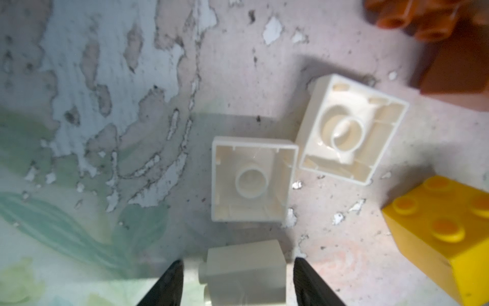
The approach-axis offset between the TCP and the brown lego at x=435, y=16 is 0.7 centimetres.
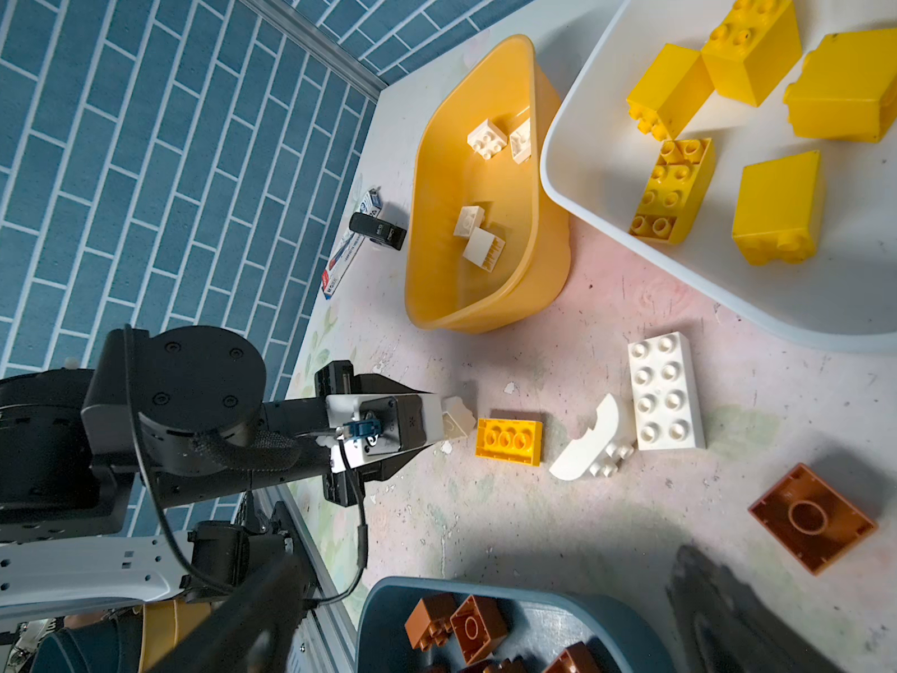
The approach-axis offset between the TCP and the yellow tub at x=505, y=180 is 37.2 centimetres.
